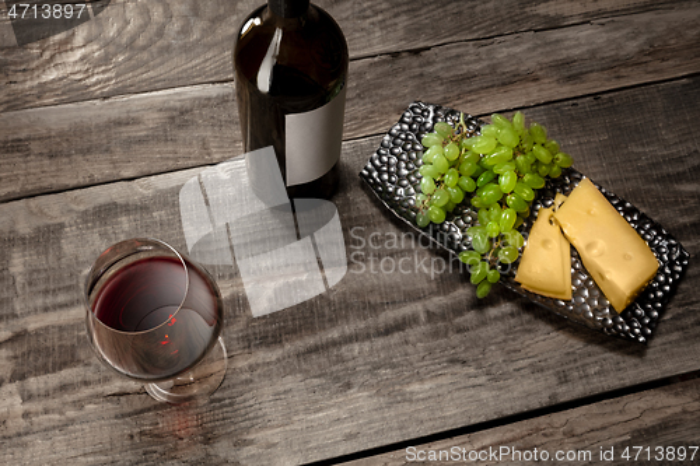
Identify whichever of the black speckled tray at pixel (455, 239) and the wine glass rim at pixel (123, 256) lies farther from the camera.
Of the black speckled tray at pixel (455, 239) and the wine glass rim at pixel (123, 256), the more remote from the camera is the black speckled tray.
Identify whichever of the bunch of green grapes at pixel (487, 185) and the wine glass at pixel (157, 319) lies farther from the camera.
Of the bunch of green grapes at pixel (487, 185) and the wine glass at pixel (157, 319), the more remote from the camera is the bunch of green grapes.
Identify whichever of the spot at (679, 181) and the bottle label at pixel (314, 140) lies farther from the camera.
Of the spot at (679, 181) and the bottle label at pixel (314, 140), the more remote from the camera is the spot at (679, 181).
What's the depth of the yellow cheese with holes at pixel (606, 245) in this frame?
The yellow cheese with holes at pixel (606, 245) sits 65.1 cm from the camera.
